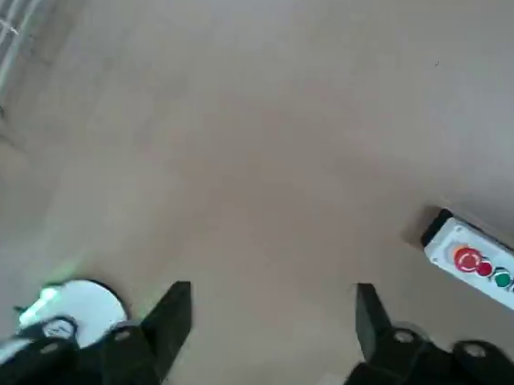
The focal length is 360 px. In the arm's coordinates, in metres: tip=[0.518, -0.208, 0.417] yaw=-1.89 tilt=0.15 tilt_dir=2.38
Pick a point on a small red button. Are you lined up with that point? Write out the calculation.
Small red button: at (468, 258)
Going straight down, the gripper lands at: (311, 140)
Offset right in the picture ≈ 0.229 m
Offset up in the picture ≈ -0.154 m
Picture right, in the arm's axes = (cos(yaw), sin(yaw)) = (cos(-1.89), sin(-1.89)) = (-0.314, -0.949)
Picture up, in the arm's axes = (-sin(yaw), cos(yaw)) = (0.949, -0.314)
Move = offset right × picture right + offset up × picture up = 0.229 × (-0.314, -0.949) + (-0.154) × (0.949, -0.314) = (-0.218, -0.169) m
New position = tip + move = (0.518, -0.208) + (-0.218, -0.169) = (0.300, -0.377) m
Length of the move = √((-0.218)² + (-0.169)²) = 0.276 m
Lined up (within 0.02 m)? 0.276 ≥ 0.02, so no
